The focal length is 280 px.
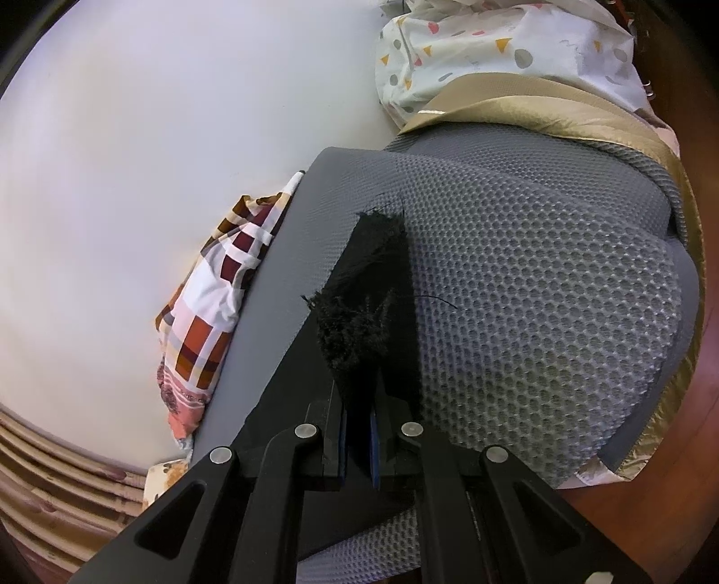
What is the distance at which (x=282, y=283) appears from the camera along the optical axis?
0.36 m

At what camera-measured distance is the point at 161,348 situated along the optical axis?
635mm

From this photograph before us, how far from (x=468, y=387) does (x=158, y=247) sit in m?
0.67

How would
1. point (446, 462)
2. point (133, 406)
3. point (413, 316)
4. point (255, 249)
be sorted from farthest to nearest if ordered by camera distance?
1. point (133, 406)
2. point (255, 249)
3. point (413, 316)
4. point (446, 462)

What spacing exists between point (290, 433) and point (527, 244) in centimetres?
13.2

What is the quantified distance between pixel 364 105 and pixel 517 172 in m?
0.48

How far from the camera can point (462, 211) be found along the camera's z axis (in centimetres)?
15.7

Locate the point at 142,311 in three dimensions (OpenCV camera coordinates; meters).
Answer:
(-0.566, 0.022, 0.569)

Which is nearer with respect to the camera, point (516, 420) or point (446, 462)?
point (446, 462)

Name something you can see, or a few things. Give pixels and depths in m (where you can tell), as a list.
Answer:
- pants [360, 324]
- cushion [539, 315]: 0.103 m

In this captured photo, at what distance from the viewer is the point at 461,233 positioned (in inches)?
6.03

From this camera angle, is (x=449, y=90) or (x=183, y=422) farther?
(x=183, y=422)

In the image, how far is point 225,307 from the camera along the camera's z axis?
0.51m

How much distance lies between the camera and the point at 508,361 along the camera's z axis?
0.11 m

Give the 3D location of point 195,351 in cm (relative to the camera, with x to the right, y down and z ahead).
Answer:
(-34.9, 10.4, 52.0)

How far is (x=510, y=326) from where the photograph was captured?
0.11 meters

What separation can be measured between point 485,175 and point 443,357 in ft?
0.38

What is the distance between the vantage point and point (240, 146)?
0.48 meters
